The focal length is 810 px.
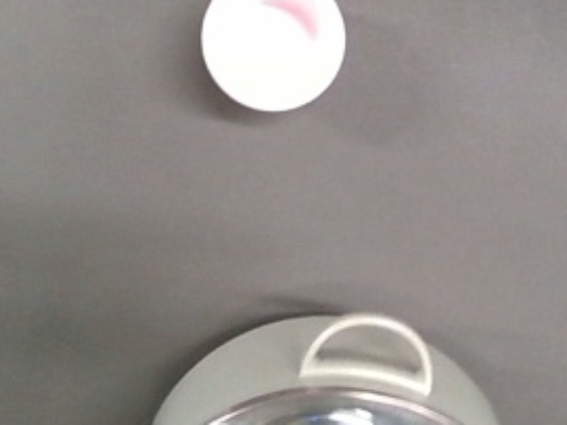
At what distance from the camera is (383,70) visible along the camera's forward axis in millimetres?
523

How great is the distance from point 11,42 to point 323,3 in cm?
20.8

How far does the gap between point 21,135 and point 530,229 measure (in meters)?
0.342

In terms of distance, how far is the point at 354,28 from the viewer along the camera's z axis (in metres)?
0.519

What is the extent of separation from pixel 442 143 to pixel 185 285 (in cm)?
19.6

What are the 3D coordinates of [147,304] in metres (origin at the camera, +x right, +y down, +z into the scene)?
(-0.092, 0.062, 0.552)

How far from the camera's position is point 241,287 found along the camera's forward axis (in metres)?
0.550

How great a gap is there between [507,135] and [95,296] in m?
0.296

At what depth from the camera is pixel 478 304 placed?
55.3 centimetres

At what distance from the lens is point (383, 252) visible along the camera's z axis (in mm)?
545

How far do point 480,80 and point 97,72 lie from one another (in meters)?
0.248

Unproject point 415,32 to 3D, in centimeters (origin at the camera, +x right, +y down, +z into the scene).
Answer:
(8.5, -11.6, 51.9)

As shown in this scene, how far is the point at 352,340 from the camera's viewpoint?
467mm

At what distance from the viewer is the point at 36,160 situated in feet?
1.748

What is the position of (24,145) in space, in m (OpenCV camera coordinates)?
(-0.170, -0.044, 0.530)

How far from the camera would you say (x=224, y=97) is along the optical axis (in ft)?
1.729

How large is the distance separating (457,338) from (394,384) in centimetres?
13.4

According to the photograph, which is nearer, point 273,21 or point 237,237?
point 273,21

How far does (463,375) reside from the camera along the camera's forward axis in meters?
0.525
